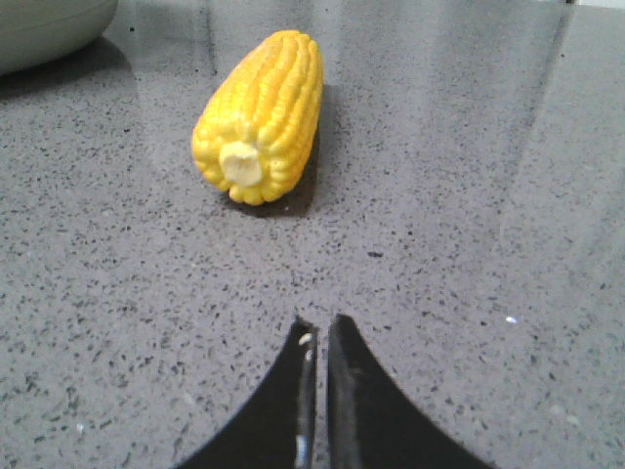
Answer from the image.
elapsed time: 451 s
> Can you tell how far the point seen at x=44, y=23 is from the camera? Answer in a sentence.
The point seen at x=44, y=23 is at a depth of 0.302 meters.
> What is the distance between the surface at x=370, y=254 and the surface at x=455, y=422, measured point to point? Answer in a sentence.
distance from the surface at x=370, y=254 to the surface at x=455, y=422 is roughly 0.076 meters
> Estimate how far from the lens the surface at x=339, y=339 is. Answer in a sentence.
Measured from the camera, the surface at x=339, y=339 is 0.102 meters away.
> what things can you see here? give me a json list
["yellow corn cob", "speckled grey surface", "dark gripper jaws", "part of a rounded grey object"]
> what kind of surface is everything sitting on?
it's a smooth grey surface with light speckles, like a stone countertop.
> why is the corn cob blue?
it isn't blue, it's yellow.
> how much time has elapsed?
451 seconds have elapsed.
